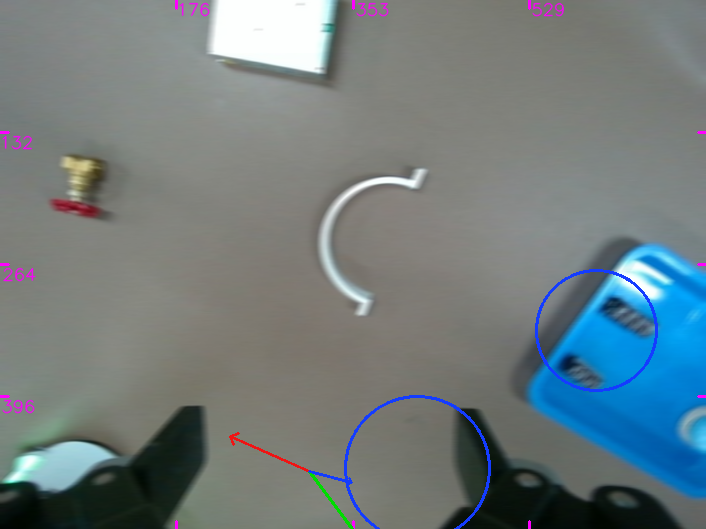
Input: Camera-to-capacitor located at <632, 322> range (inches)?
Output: 21.7 inches.
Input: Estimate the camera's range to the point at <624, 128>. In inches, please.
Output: 20.8 inches.
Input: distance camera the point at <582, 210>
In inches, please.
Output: 21.7 inches.
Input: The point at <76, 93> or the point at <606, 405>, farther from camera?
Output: The point at <606, 405>.
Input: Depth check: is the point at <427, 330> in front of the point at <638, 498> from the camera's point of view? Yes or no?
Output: No.
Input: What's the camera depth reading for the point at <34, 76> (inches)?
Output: 20.4 inches.
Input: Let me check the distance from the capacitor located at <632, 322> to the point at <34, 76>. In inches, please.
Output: 31.9 inches.
